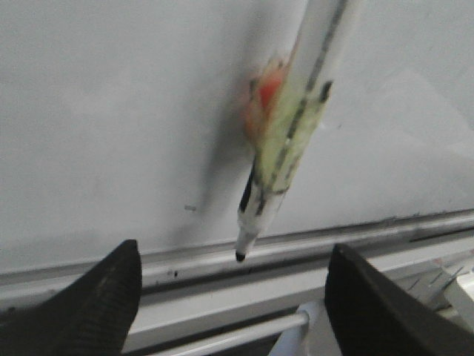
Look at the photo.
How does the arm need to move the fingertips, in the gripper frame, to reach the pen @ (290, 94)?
right: 17mm; up: 52mm; forward: 15mm
